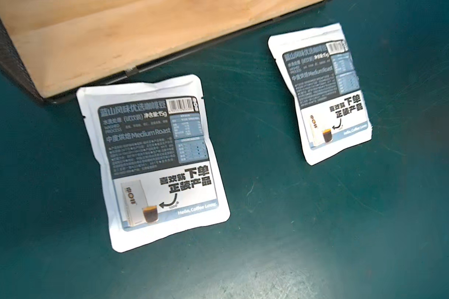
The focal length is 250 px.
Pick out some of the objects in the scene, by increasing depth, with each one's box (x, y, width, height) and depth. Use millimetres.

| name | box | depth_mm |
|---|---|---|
| white coffee packet | [77, 75, 153, 177] | 204 |
| white coffee packet | [268, 24, 104, 141] | 249 |

